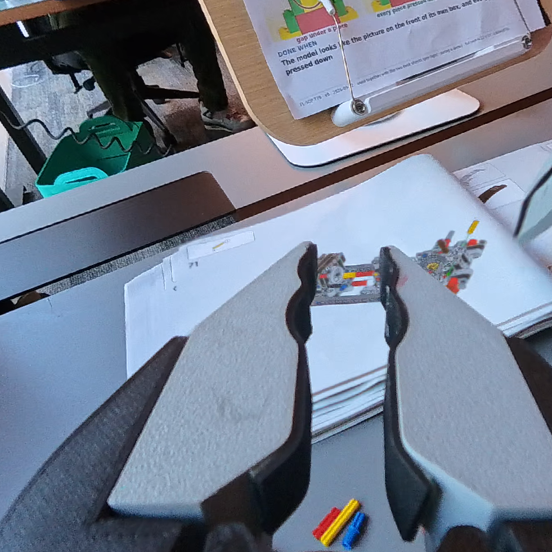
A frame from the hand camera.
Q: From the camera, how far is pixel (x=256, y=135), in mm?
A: about 539 mm
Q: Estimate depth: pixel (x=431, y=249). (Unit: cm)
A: about 29.1 cm
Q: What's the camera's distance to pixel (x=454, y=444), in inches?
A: about 2.7 in
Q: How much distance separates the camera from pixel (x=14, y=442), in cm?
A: about 29.1 cm
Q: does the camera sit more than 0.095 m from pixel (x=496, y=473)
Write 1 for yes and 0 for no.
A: 0
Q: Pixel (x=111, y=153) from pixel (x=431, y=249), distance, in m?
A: about 1.651 m
